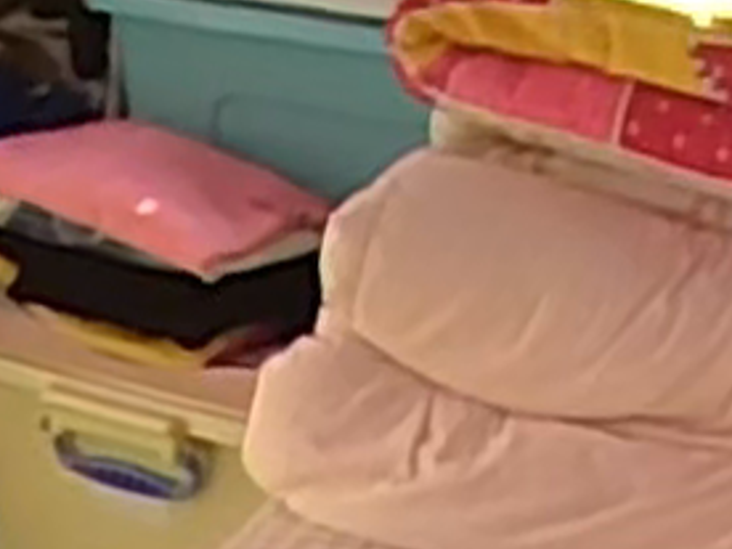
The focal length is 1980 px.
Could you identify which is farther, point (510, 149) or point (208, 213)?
point (208, 213)

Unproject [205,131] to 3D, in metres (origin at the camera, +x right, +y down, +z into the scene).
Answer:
(-0.147, -0.132, 1.816)

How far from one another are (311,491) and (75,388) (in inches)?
21.58

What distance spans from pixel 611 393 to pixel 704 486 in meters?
0.078

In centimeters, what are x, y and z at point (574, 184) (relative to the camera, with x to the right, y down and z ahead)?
(12.2, -5.3, 118.0)

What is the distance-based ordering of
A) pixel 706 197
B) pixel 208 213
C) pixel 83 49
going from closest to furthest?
pixel 706 197 → pixel 208 213 → pixel 83 49

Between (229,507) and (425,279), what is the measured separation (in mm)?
553

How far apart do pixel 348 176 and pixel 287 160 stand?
2.30 inches

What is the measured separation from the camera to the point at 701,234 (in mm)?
1142

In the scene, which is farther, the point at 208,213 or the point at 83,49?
the point at 83,49

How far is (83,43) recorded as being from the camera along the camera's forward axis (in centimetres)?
197.3

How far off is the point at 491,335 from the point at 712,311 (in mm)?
126

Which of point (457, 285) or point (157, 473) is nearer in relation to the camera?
point (457, 285)

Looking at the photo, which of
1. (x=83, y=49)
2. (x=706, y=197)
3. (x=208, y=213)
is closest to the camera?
(x=706, y=197)

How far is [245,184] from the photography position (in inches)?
66.39

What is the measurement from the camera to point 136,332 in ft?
5.465

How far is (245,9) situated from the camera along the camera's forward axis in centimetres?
170.7

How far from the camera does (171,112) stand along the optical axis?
184.6 cm

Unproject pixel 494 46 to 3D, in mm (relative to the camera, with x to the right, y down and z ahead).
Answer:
(74, -132, 1153)

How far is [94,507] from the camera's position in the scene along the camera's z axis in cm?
175.2

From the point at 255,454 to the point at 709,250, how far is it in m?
0.304

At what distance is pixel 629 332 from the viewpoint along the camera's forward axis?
1136mm

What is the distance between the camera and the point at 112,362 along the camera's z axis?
5.517ft
